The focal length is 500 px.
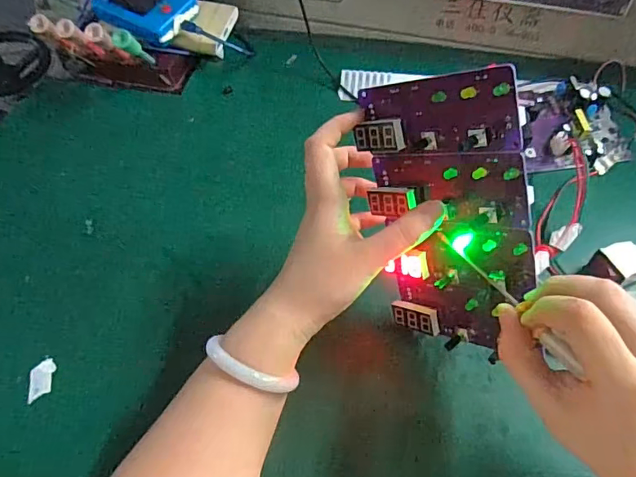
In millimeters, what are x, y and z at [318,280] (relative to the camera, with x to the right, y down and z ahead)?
(0, 26, 304)

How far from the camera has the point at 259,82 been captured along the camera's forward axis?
580 millimetres

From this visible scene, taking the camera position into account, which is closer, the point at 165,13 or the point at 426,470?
the point at 426,470

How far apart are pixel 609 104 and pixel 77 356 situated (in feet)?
1.848

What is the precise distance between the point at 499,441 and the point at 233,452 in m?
0.188

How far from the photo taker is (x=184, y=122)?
54.1 centimetres

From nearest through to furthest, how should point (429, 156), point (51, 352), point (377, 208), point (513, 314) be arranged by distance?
point (513, 314) → point (429, 156) → point (377, 208) → point (51, 352)

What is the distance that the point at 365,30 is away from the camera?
58.7cm

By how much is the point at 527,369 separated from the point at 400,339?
0.121 meters

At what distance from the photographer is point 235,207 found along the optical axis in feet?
1.607

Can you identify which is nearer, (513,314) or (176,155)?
(513,314)

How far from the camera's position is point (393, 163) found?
0.349m

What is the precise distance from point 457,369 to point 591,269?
0.151m

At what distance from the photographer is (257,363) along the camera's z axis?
0.301 meters

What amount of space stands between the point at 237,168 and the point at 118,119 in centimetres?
14.0

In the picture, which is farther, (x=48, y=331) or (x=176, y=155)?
(x=176, y=155)

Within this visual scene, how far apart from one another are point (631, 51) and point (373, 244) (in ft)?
1.406

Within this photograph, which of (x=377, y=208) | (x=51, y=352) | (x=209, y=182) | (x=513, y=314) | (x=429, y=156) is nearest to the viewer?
(x=513, y=314)

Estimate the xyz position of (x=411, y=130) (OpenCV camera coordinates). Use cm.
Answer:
(6.1, -7.0, 32.2)

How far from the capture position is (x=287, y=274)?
315 millimetres

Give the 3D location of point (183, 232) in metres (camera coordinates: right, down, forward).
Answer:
(-0.123, -0.006, 0.458)

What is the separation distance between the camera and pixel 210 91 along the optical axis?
56.9 centimetres

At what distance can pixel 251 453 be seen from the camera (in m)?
0.305
